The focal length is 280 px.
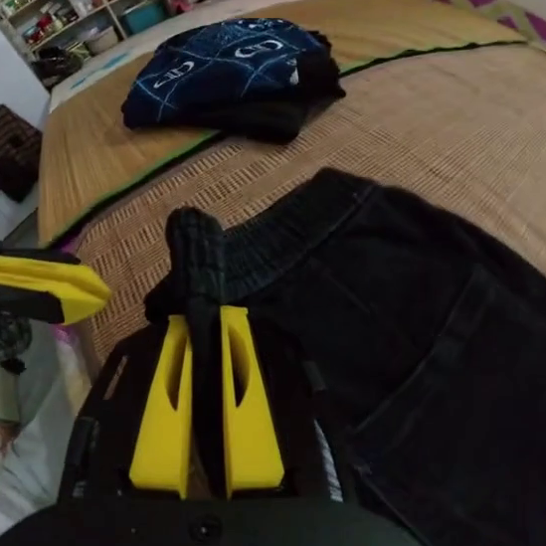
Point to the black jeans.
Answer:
(430, 344)

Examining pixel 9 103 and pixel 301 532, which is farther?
pixel 9 103

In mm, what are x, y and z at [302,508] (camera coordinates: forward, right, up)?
(43, 8, -45)

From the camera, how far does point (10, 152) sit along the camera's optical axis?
4.158 ft

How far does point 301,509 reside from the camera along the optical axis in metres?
0.043

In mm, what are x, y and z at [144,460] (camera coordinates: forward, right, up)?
(52, -29, -45)

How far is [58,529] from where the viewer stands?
28 mm

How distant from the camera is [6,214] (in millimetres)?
1518

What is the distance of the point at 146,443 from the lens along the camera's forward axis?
57 mm

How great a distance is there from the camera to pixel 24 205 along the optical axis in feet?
5.331

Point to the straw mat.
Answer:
(489,125)

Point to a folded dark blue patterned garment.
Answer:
(226, 66)

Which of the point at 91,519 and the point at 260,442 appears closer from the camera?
the point at 91,519

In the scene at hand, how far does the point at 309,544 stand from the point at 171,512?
2.7 cm

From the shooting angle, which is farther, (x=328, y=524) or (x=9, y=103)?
(x=9, y=103)

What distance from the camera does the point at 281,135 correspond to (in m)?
0.363

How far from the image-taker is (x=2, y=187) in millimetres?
1321

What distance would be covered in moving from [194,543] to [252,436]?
0.032m

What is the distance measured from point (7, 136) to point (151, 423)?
2.249 meters
